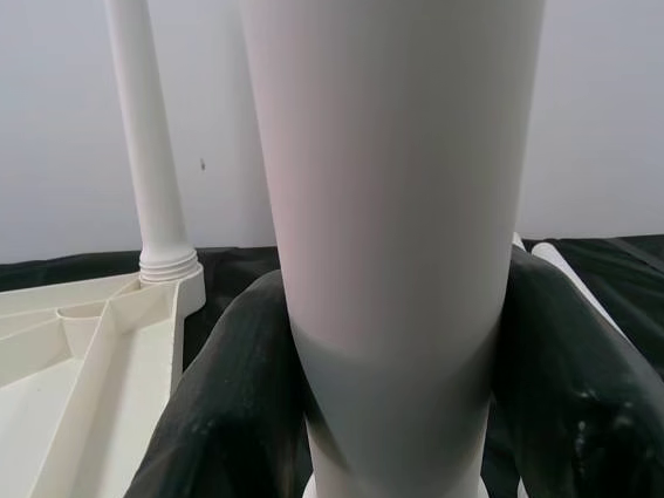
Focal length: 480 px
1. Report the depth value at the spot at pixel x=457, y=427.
7.3 centimeters.
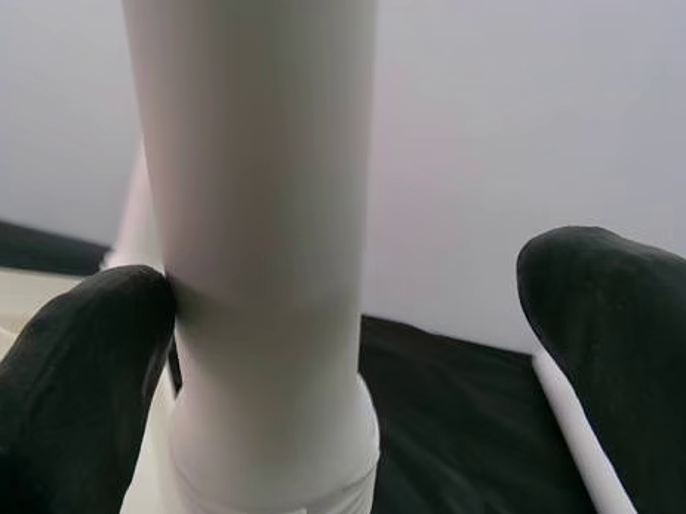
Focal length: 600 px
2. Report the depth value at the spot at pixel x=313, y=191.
8.3 centimeters.
